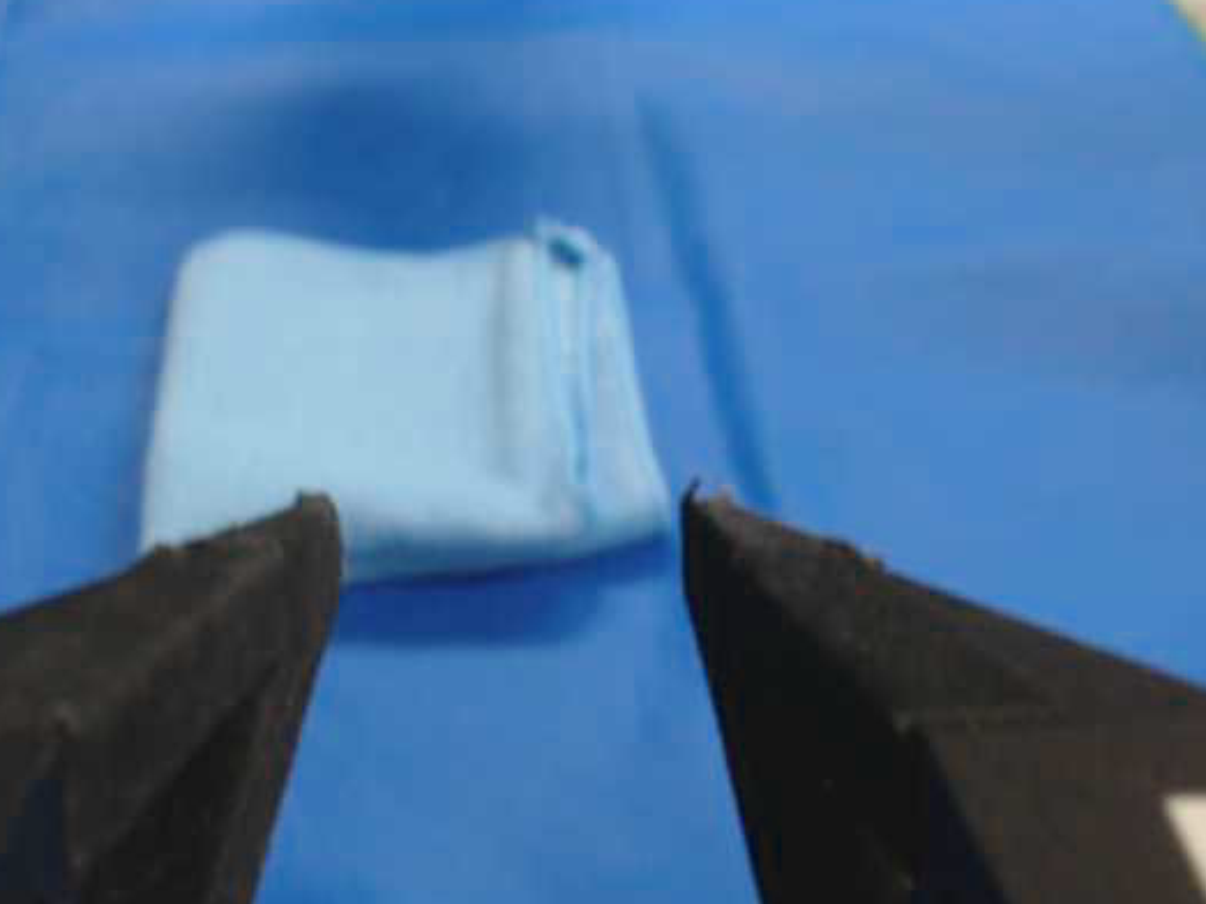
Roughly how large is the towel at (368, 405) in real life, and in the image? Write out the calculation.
Real span ≈ 15.4 cm
Opposite edges: (152, 410), (641, 399)
Apparent span = √((641 - 152)² + (410 - 399)²) = 489 px
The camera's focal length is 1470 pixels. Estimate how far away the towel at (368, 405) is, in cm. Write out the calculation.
Depth = focal length × real span / apparent span = 1470 × 15.4 / 489 = 46.3 cm
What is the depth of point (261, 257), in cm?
51.5
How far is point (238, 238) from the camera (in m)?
0.519
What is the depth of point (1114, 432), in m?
0.452
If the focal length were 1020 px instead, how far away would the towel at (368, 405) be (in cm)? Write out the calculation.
Depth = focal length × real span / apparent span = 1020 × 15.4 / 489 = 32.1 cm
